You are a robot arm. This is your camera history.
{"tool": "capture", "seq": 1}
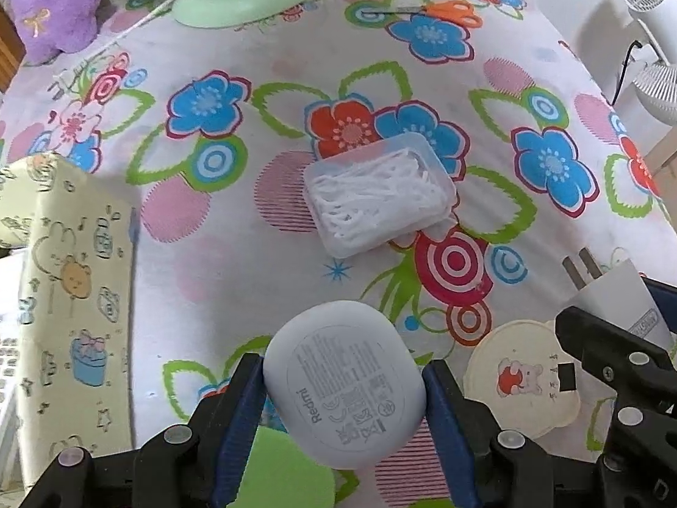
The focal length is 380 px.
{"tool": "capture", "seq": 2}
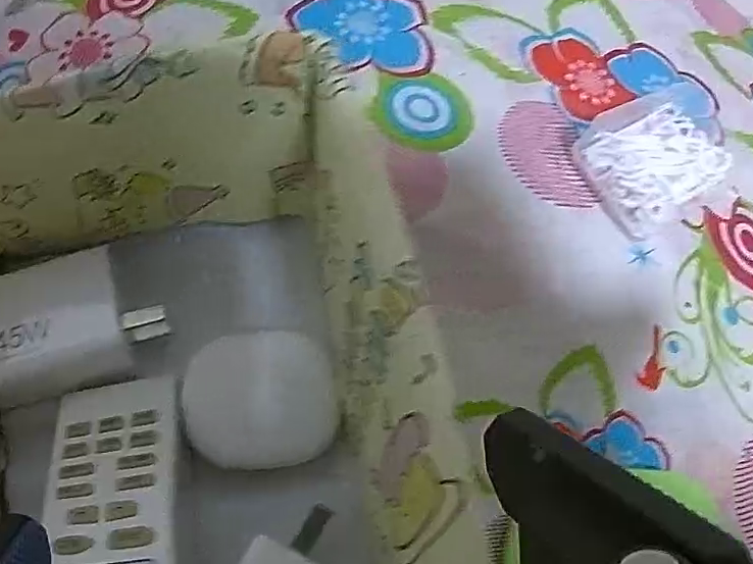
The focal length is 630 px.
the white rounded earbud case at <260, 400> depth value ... 0.205 meters.
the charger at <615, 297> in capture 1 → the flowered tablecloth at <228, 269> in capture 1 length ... 0.212 meters.
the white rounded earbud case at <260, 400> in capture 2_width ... 0.052 meters.
